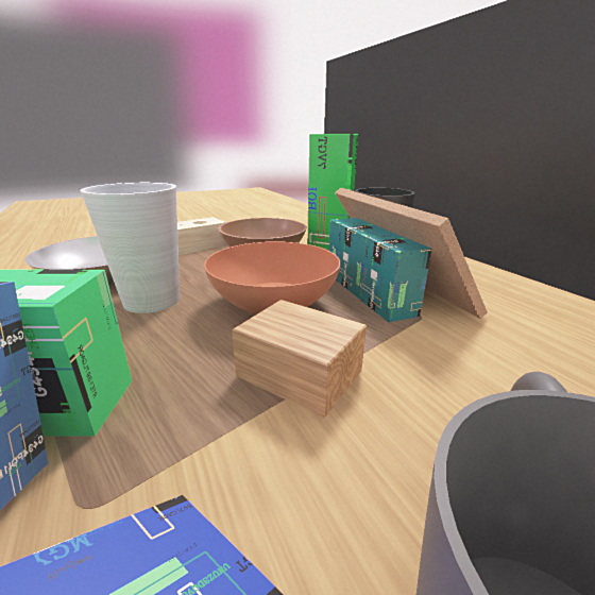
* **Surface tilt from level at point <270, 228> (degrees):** 58 deg
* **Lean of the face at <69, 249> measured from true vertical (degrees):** 32 deg
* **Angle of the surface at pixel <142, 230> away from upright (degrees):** 6 deg
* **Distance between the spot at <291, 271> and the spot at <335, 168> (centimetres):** 16 cm
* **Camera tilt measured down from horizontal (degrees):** 25 deg
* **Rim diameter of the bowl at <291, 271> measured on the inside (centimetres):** 12 cm
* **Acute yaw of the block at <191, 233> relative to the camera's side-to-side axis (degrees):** 38 deg
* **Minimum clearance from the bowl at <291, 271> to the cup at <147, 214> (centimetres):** 3 cm
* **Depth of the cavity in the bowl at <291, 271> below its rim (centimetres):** 4 cm
